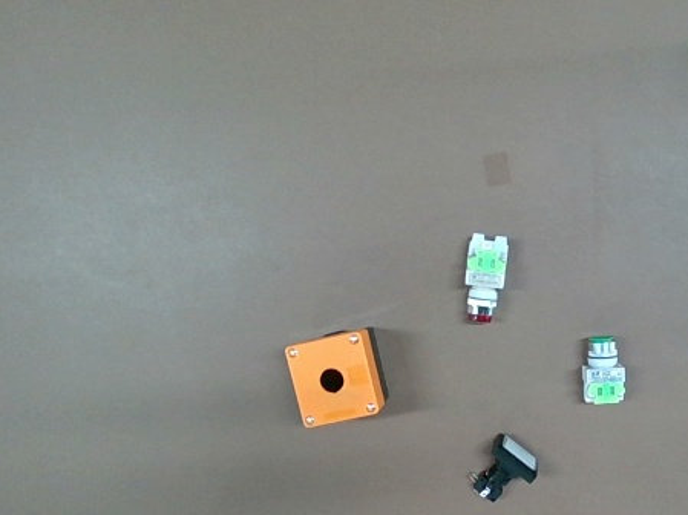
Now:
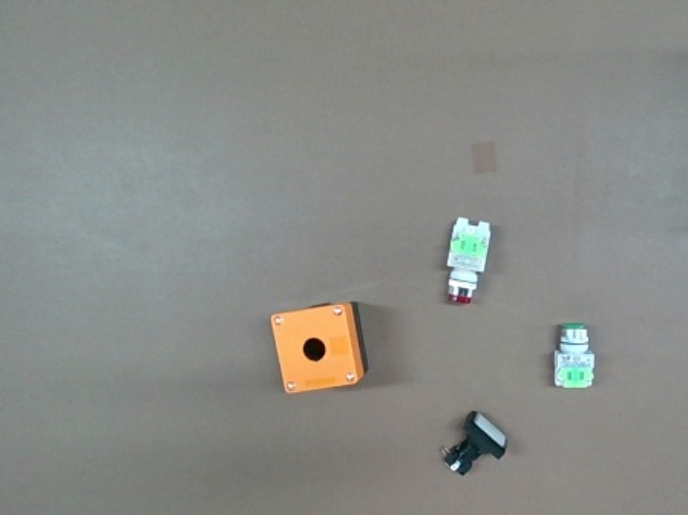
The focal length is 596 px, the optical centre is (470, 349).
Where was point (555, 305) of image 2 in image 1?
[580, 318]
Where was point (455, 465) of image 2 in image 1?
[485, 491]
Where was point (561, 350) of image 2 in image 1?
[589, 365]
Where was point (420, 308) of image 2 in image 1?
[439, 330]
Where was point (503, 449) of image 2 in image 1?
[534, 473]
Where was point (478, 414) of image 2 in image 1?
[506, 437]
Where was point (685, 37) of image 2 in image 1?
out of view
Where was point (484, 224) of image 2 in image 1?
[501, 239]
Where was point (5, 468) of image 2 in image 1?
out of view
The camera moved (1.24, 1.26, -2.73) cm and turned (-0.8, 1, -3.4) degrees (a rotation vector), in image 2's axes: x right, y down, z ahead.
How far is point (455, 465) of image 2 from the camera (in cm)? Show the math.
Same point in image 1: (485, 491)
Lens distortion: small
With the camera's turn undone = (485, 491) rotated by (0.8, -1, 3.4) degrees = (466, 483)
Disparity in y = 483 − 465 = 18 px
Pixels from centre = 483 − 349 = 134 px
Depth = (focal length × move down − pixels from centre × move ahead) / disparity = (596 × 1.26 − 134 × (-2.73)) / 18 = (750.96 − (-365.82)) / 18 = 1116.78 / 18 = 62.0 cm
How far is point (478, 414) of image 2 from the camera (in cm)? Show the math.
Same point in image 1: (506, 437)
Lens distortion: small
With the camera's turn undone = (506, 437) rotated by (0.8, -1, 3.4) degrees = (490, 430)
Disparity in y = 430 − 414 = 16 px
Pixels from centre = 430 − 349 = 81 px
Depth = (focal length × move down − pixels from centre × move ahead) / disparity = (596 × 1.26 − 81 × (-2.73)) / 16 = (750.96 − (-221.13)) / 16 = 972.09 / 16 = 60.8 cm
